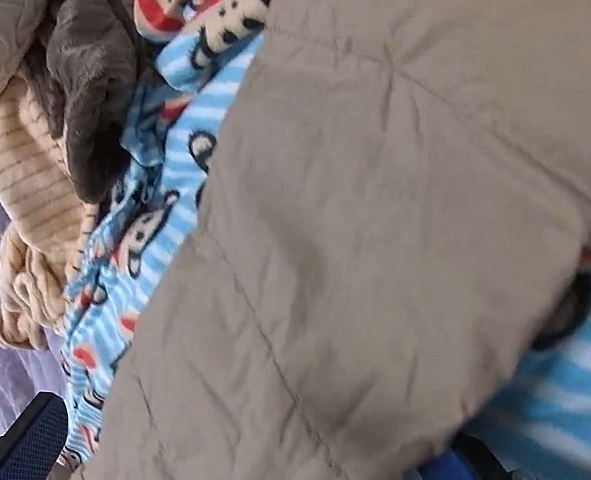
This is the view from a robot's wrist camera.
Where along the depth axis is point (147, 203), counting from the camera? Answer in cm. About 29.0 centimeters from the camera.
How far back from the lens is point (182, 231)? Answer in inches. Approximately 9.0 inches.
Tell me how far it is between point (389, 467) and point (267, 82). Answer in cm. I get 13.9 centimeters.
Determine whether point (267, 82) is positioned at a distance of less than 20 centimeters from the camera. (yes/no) Yes
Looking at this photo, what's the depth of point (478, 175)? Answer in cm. 8.6 centimeters, roughly.
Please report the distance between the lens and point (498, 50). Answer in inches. It's about 3.1 inches away.
